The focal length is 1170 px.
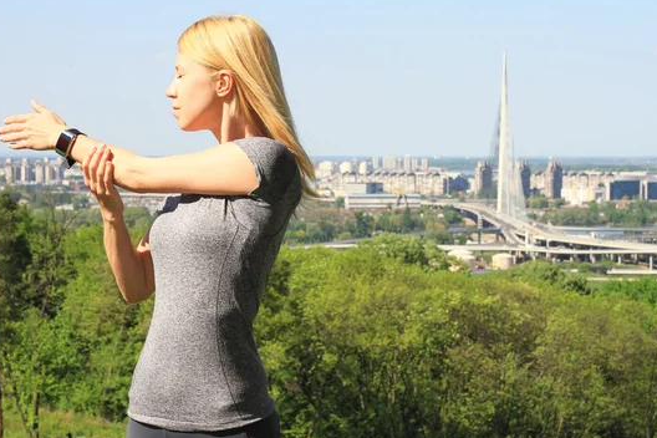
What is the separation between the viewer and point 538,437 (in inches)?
880

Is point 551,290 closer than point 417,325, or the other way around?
point 417,325

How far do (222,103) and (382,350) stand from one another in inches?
801

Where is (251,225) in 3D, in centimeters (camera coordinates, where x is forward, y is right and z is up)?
(193, -13, -1)

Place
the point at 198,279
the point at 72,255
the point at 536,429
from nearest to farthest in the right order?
the point at 198,279 < the point at 536,429 < the point at 72,255

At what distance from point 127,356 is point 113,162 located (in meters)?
21.2

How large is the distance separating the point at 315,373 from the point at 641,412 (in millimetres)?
7893

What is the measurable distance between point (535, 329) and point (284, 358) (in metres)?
7.88

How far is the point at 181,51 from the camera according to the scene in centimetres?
204

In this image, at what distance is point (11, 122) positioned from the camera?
2081 mm

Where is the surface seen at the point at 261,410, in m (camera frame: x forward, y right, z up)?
(1.94, -0.11, -0.32)

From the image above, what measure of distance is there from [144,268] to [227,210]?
298 mm

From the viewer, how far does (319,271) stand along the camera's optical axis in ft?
105

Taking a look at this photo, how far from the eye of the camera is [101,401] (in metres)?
24.7

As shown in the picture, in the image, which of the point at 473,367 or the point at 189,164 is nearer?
the point at 189,164

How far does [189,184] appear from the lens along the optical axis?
6.34ft

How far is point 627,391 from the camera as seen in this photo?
24.8 m

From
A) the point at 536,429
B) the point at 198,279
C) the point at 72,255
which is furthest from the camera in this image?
the point at 72,255

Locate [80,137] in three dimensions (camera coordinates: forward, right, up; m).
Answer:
(2.01, -0.43, 0.14)

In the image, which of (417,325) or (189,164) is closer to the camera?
(189,164)

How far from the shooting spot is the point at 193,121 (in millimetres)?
2068

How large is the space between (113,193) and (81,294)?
86.4 ft

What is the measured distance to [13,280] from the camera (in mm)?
22345
